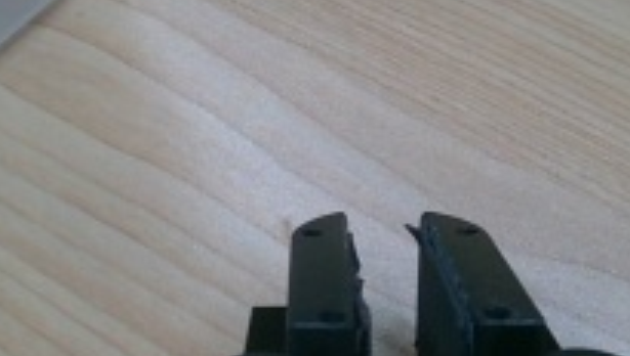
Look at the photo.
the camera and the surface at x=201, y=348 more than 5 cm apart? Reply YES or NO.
YES

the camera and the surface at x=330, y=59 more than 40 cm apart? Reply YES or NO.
NO

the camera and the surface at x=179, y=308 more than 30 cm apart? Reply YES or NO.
NO

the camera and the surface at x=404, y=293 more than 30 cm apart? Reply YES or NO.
NO

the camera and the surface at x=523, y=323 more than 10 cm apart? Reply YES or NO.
NO

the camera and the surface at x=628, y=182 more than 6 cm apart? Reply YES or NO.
YES

